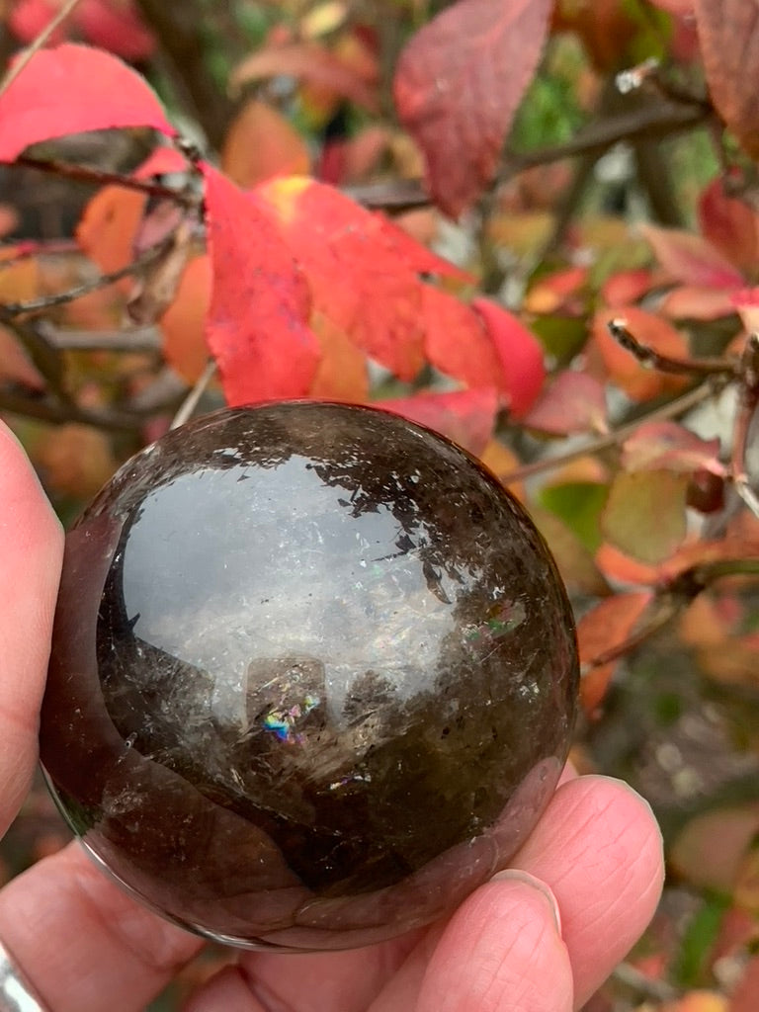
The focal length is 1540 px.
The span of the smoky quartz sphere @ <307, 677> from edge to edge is 6 centimetres.
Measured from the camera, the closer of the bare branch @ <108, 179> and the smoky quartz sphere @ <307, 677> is the smoky quartz sphere.
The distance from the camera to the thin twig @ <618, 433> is 24 centimetres.
